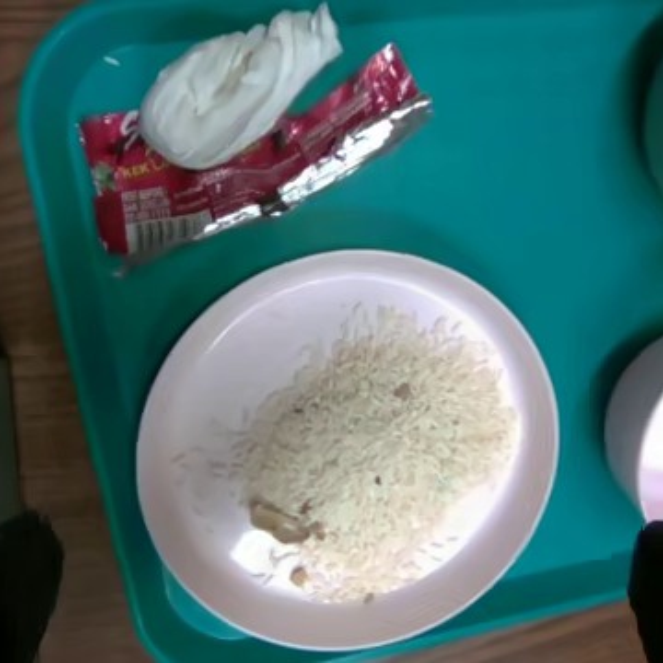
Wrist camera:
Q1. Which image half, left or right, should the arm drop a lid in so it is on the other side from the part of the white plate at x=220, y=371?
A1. right

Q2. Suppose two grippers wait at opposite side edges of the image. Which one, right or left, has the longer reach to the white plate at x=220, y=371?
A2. right

